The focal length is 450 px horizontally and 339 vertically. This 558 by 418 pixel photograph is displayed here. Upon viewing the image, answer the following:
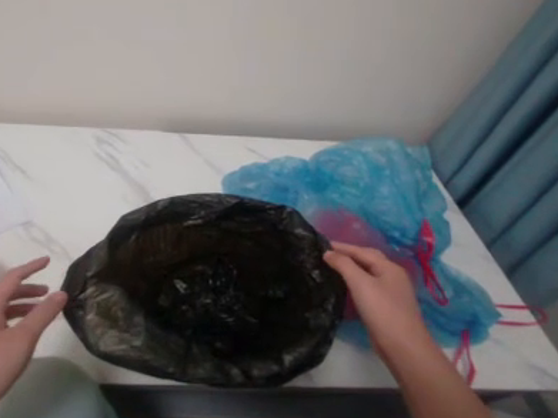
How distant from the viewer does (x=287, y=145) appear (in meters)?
1.012

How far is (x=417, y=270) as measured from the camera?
74.4 cm

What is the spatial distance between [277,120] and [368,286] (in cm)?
153.6

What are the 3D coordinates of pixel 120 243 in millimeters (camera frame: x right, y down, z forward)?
(-178, 50, 515)

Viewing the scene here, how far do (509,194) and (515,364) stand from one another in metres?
0.341

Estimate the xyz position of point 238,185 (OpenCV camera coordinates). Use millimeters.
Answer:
(-72, -55, 796)

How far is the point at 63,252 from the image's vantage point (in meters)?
0.735

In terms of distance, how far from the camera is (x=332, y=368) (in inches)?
27.74

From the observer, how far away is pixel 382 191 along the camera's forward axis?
807mm

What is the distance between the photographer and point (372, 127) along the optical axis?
6.207 feet

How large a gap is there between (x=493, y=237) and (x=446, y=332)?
0.318 meters

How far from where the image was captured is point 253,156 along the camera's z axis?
37.63 inches

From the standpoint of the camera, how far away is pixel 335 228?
0.751 metres

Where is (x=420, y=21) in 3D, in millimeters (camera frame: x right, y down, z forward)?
(567, -967, 1677)

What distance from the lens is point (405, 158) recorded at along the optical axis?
0.867 meters

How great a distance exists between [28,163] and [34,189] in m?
0.085

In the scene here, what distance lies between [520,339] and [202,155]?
2.099 feet
